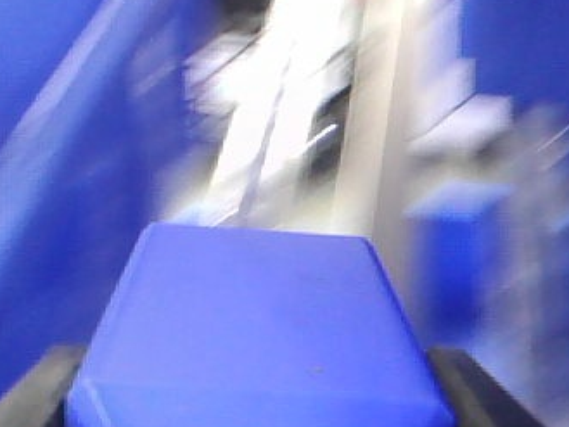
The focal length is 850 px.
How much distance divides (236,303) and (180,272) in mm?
14

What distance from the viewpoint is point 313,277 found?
134 millimetres

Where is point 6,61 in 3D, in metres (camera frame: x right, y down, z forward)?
(-0.175, -0.096, 0.529)

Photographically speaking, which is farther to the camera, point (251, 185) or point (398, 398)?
point (251, 185)

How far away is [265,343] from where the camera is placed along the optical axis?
0.358ft

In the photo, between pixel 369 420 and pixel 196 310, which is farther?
pixel 196 310

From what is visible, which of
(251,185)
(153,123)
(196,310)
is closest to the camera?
(196,310)

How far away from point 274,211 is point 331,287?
354mm

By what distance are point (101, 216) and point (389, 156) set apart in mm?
222

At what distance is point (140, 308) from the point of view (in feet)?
0.383

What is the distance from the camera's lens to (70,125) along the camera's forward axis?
10.68 inches

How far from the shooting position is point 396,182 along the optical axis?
473 millimetres

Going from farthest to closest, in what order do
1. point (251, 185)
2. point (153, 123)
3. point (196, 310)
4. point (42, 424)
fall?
1. point (251, 185)
2. point (153, 123)
3. point (196, 310)
4. point (42, 424)

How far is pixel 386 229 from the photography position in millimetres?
446

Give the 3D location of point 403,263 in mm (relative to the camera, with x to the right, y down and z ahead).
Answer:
(60, 25, 428)

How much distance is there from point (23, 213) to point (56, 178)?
18mm

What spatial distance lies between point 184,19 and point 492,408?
13.07 inches

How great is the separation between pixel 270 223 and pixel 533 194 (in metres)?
0.164

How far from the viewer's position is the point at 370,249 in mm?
149

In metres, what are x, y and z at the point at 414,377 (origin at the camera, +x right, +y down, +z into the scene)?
(0.016, 0.020, 0.103)

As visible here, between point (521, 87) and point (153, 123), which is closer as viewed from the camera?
point (153, 123)

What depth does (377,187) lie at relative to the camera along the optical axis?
1.549 feet

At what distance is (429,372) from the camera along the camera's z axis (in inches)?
4.17
